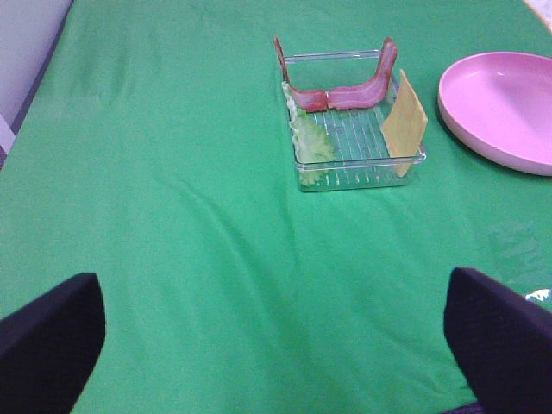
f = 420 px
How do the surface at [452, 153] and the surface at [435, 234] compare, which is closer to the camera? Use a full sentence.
Comparing the surface at [452, 153] and the surface at [435, 234], the smaller distance from the camera belongs to the surface at [435, 234].
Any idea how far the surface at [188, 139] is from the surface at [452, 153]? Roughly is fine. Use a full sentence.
A straight line from the surface at [188, 139] to the surface at [452, 153] would be 12 in long.
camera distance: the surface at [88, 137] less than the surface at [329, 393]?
No
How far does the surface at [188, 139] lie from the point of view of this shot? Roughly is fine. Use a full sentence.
In camera coordinates, the surface at [188, 139] has a depth of 20 in.
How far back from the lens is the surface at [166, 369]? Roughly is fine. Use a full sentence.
The surface at [166, 369] appears at a camera distance of 14 in.
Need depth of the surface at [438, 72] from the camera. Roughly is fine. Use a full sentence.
In this image, the depth of the surface at [438, 72] is roughly 23 in.
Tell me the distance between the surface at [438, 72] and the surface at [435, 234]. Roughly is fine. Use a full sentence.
In the real scene, the surface at [438, 72] and the surface at [435, 234] are separated by 11 in, point to point.
